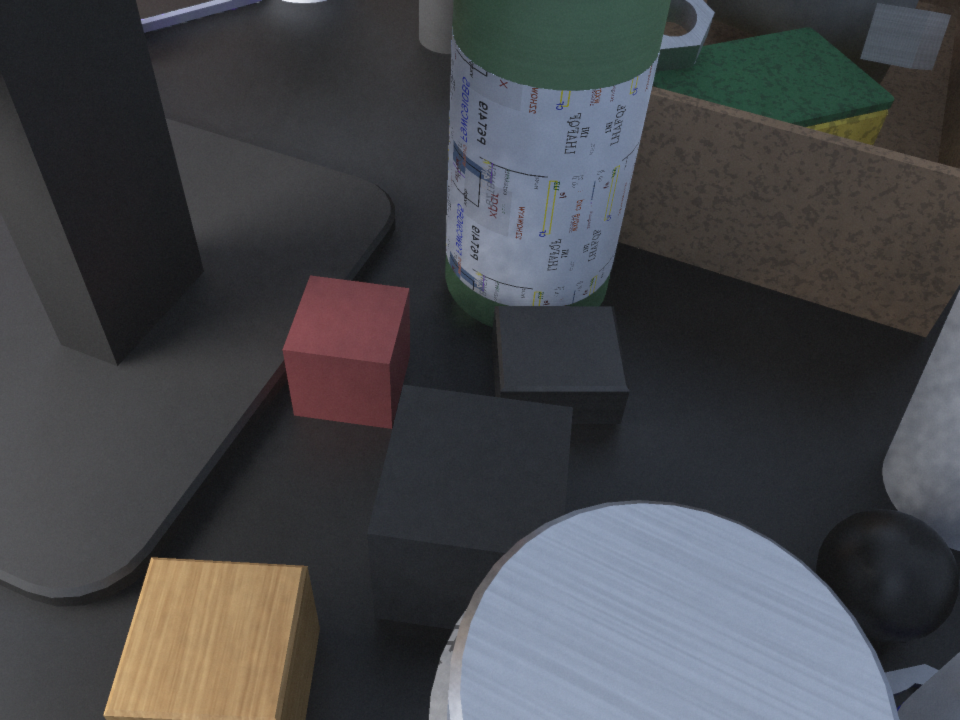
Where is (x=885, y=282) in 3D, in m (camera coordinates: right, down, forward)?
(0.162, -0.031, 0.358)

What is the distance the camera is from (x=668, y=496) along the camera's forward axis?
312mm

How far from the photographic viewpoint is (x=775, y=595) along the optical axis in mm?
169

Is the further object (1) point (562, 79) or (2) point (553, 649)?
(1) point (562, 79)

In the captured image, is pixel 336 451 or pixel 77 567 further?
pixel 336 451

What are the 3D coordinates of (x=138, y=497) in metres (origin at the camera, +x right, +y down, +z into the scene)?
(-0.111, 0.045, 0.290)

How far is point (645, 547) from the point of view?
6.87 inches

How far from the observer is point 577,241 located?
32.4 centimetres

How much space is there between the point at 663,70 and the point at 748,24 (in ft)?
0.320

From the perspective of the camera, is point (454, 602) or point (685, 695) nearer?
point (685, 695)

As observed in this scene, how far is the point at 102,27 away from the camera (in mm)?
263

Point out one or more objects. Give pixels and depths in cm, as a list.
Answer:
- cube (460, 497): 24.7 cm

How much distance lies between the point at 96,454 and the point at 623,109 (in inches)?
8.19

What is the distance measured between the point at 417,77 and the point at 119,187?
22.2 centimetres

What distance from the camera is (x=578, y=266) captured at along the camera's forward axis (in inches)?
13.18

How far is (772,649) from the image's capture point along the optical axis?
16.2cm

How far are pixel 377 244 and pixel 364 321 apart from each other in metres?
0.076

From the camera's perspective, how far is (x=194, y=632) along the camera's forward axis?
22.8 centimetres
